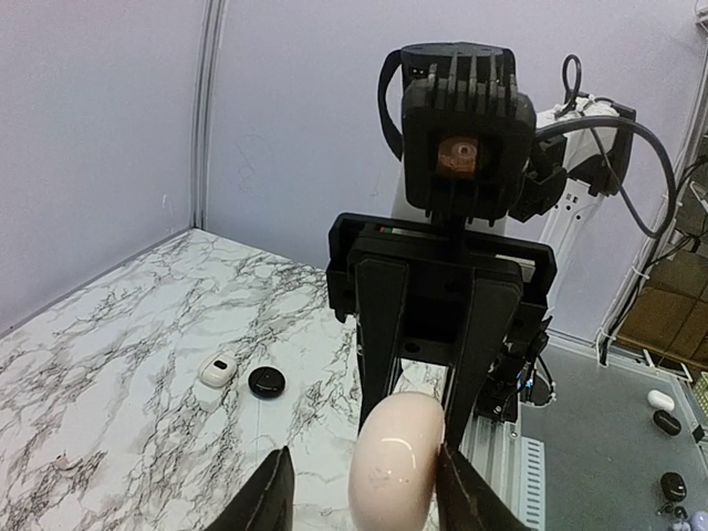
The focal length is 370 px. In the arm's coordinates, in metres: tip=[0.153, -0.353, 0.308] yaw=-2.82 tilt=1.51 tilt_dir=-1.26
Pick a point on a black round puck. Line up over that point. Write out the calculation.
Black round puck: at (267, 381)
Where the gripper would land: below the picture
Error right in the picture ≈ -0.081 m
Error up in the picture ≈ 0.292 m
Picture right, in the arm's axes = (cos(yaw), sin(yaw)) = (cos(-2.82), sin(-2.82)) = (-0.949, -0.316)
Picture up, in the arm's axes = (-sin(yaw), cos(yaw)) = (0.316, -0.949)
Move = error right × picture right + error up × picture up = -0.081 × (-0.949, -0.316) + 0.292 × (0.316, -0.949) = (0.169, -0.252) m
Goal = tip + move = (0.153, -0.353) + (0.169, -0.252) = (0.322, -0.605) m
Length of the move = √(0.169² + (-0.252)²) = 0.303 m
Lined up before the move (within 0.02 m)? 0.303 ≥ 0.02, so no
